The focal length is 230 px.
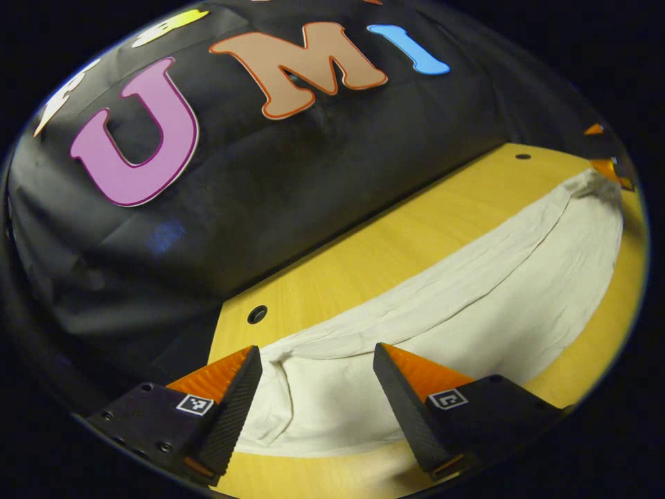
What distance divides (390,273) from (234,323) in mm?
358

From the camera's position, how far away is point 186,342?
1.511ft

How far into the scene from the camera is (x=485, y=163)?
1.608ft

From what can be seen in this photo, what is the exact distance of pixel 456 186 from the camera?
0.469 metres

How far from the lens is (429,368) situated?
9.9 cm

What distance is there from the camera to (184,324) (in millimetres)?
460

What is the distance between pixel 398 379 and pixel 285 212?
409 mm

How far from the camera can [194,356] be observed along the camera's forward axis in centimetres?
47.0

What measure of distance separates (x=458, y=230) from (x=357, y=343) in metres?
0.272

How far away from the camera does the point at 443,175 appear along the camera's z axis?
53.1 cm

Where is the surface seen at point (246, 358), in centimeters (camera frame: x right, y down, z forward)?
(-5.2, 7.6, 11.4)

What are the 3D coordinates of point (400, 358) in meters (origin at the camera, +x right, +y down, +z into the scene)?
(0.042, 0.074, 0.114)

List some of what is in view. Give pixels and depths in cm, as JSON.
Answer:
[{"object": "trousers", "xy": [426, 305], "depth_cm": 25.3}]

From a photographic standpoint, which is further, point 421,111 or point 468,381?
point 421,111

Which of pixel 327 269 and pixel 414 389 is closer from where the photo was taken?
pixel 414 389

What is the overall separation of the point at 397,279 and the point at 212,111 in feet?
1.517

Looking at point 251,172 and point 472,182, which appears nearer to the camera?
point 251,172

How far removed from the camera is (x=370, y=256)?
0.416 m
